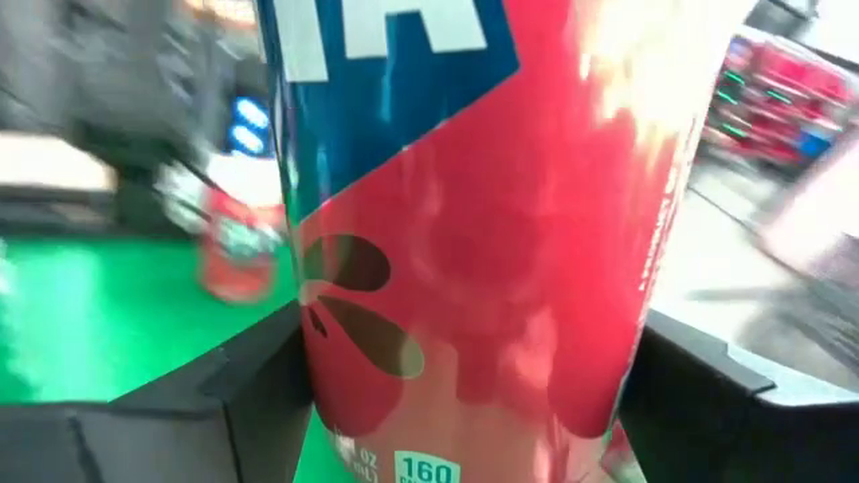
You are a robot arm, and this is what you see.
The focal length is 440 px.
How far apart are the fingertips and the red Fanta can at [490, 120]? Give it in centimeters. No need to be exact. Leave out the unit. -> 7
